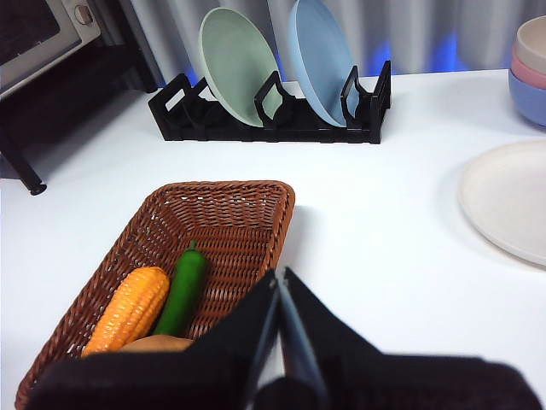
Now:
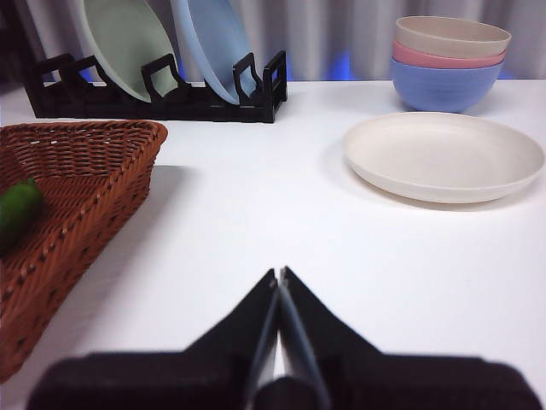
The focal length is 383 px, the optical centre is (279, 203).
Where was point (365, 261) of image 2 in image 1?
[485, 334]
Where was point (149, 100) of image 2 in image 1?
[261, 125]
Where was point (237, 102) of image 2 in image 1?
[344, 125]
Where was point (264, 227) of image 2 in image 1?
[387, 286]
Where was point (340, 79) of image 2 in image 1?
[447, 69]
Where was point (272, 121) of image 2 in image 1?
[379, 141]
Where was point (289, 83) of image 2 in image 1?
[392, 81]
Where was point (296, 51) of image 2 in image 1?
[398, 44]
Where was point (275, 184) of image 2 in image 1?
[391, 230]
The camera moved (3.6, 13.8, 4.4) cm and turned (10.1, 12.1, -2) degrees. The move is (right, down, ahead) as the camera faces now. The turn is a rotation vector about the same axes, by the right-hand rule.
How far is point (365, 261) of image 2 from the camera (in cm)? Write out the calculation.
Match in image 1: (485, 334)
Lens distortion: small
With the camera's turn undone = (485, 334) rotated by (-10.1, -12.1, 2) degrees = (396, 406)
Disparity in y = 406 - 261 = 145 px
Pixels from centre = 406 - 203 = 203 px
Depth = (focal length * move down - pixels from centre * move ahead) / disparity = (383 * 13.8 - 203 * 4.4) / 145 = (5285.4 - 893.2) / 145 = 4392.2 / 145 = 30.3 cm
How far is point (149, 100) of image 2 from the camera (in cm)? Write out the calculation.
Match in image 1: (261, 125)
Lens distortion: small
With the camera's turn undone = (261, 125) rotated by (-10.1, -12.1, 2) degrees = (181, 190)
Disparity in y = 190 - 100 = 90 px
Pixels from centre = 190 - 203 = -13 px
Depth = (focal length * move down - pixels from centre * move ahead) / disparity = (383 * 13.8 - (-13) * 4.4) / 90 = (5285.4 - (-57.2)) / 90 = 5342.6 / 90 = 59.4 cm
